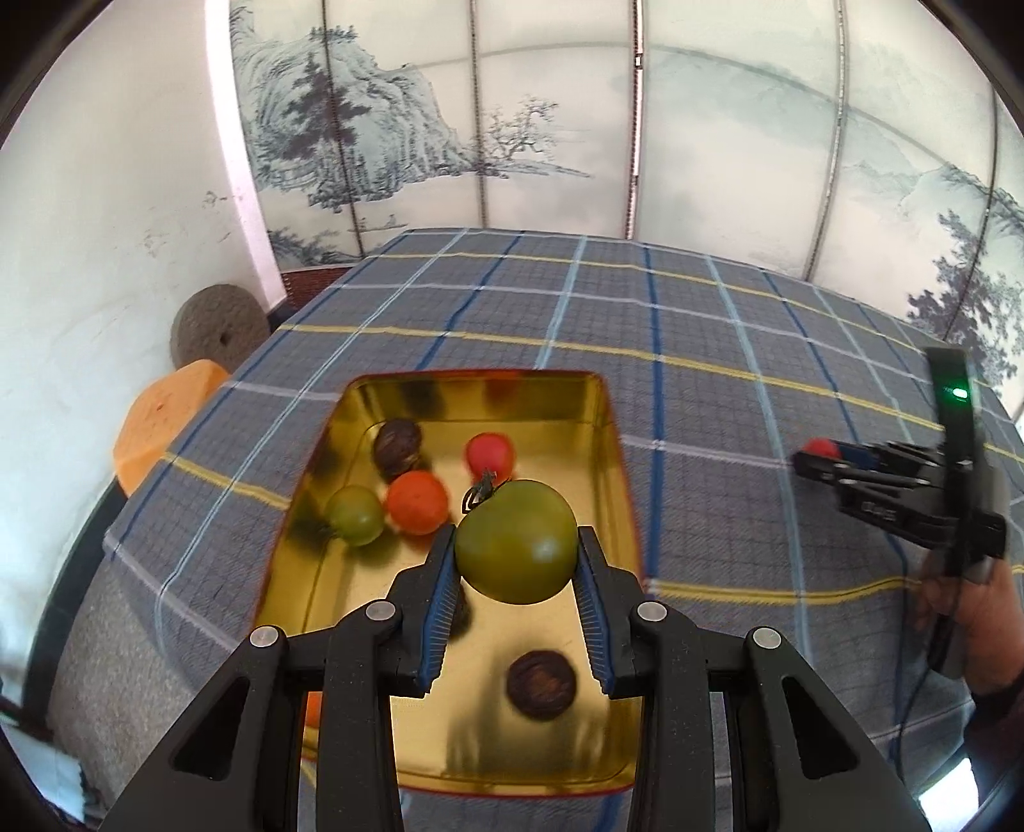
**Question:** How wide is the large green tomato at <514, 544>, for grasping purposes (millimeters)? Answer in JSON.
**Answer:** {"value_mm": 34}

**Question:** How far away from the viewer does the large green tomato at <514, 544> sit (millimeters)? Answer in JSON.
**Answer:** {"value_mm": 97}

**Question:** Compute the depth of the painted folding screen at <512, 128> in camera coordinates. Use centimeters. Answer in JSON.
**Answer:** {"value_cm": 83.8}

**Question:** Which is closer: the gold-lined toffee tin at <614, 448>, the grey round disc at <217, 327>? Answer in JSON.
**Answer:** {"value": "gold-lined toffee tin"}

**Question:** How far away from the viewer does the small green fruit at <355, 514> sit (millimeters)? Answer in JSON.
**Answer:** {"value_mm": 206}

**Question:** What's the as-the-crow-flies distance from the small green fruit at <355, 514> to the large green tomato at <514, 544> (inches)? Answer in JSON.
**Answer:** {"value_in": 5.6}

